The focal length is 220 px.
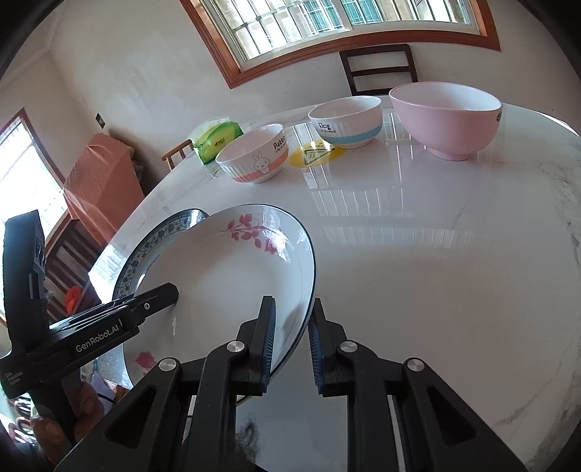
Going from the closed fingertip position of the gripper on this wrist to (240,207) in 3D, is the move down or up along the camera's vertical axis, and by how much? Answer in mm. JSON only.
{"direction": "up", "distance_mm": 71}

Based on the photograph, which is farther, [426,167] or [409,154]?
[409,154]

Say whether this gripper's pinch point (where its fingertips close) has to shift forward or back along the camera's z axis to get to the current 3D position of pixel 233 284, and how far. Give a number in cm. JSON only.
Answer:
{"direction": "forward", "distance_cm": 4.4}

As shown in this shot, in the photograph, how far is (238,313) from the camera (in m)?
0.156

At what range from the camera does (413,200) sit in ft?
0.651

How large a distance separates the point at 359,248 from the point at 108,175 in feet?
7.893

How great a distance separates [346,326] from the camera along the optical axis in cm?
14.8

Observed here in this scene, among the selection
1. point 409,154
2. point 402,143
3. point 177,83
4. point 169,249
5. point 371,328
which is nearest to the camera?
point 371,328

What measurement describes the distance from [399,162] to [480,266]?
6.73 inches

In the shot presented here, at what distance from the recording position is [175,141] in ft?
5.260

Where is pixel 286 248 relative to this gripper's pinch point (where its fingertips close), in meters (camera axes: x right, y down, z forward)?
(-0.003, -0.035, 0.032)

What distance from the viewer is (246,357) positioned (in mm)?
77

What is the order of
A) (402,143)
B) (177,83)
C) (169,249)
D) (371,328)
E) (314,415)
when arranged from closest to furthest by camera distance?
(314,415) < (371,328) < (169,249) < (402,143) < (177,83)

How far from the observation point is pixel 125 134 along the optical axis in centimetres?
168.4

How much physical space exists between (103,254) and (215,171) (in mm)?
438

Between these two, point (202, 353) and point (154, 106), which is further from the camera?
point (154, 106)

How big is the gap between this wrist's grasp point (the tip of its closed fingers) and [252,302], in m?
0.039

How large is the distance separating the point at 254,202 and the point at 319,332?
245 millimetres

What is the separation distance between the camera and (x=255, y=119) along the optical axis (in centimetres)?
125.4

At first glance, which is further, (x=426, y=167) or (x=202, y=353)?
(x=426, y=167)

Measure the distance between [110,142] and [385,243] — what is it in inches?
107.40

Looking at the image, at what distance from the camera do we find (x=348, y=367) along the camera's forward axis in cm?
7.1

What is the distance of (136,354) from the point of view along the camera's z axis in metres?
0.129

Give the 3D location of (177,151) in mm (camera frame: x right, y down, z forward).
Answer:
(-835, -709, 1406)

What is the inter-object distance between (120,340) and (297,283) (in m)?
0.121

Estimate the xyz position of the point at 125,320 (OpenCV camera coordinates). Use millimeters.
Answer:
(-105, 47, 109)

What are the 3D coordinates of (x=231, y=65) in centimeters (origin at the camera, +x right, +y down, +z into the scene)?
(-35.5, -110.4, 99.8)
